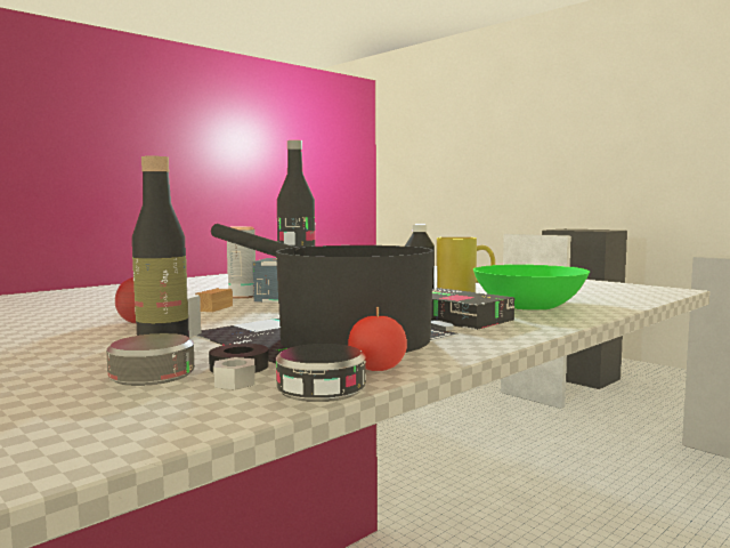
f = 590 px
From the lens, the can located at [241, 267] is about 1102 mm away.
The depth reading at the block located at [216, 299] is 981 mm.
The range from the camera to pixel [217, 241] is 1488 mm.
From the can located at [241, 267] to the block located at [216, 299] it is 133 mm.
